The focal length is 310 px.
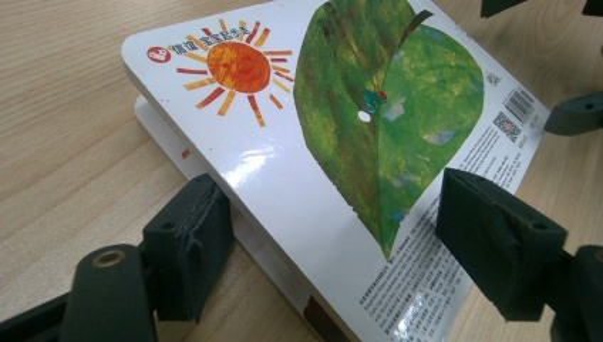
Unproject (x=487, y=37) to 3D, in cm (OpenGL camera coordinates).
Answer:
(13.5, 9.7, -22.4)

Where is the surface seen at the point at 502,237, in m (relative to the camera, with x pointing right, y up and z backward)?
(0.045, -0.015, -0.069)

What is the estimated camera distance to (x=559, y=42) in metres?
0.258

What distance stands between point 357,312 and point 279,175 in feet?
0.132

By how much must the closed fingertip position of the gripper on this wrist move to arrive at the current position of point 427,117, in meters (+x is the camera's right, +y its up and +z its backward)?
(0.040, 0.029, -0.008)

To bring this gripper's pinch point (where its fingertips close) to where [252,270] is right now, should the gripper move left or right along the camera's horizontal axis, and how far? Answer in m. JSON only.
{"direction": "left", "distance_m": 0.027}

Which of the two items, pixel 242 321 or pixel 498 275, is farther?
pixel 242 321

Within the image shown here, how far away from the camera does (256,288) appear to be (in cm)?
10.5

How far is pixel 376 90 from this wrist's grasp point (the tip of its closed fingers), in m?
0.042

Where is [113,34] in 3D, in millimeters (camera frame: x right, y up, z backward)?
(-79, 57, -128)

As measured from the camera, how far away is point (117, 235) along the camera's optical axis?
98 mm

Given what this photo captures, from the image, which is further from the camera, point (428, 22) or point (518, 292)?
point (428, 22)

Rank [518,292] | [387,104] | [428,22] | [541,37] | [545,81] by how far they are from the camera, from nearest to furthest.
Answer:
[518,292]
[387,104]
[428,22]
[545,81]
[541,37]

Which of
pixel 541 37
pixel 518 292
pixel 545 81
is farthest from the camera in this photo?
pixel 541 37

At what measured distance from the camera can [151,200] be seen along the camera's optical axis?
10.6 centimetres

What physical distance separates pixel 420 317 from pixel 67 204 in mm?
111

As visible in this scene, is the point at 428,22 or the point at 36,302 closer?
the point at 36,302

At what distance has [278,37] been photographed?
0.109m

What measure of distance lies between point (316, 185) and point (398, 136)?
0.039 metres

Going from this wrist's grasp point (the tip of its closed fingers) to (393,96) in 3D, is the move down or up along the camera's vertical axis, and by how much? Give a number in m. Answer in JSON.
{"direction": "up", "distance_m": 0.036}

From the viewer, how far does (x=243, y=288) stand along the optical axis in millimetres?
104

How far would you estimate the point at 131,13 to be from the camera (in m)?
0.136

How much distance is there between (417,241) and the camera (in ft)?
0.300

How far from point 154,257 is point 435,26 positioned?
177mm

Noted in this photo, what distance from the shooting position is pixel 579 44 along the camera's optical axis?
10.43 inches

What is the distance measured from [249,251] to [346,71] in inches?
2.85

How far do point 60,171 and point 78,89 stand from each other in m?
0.034
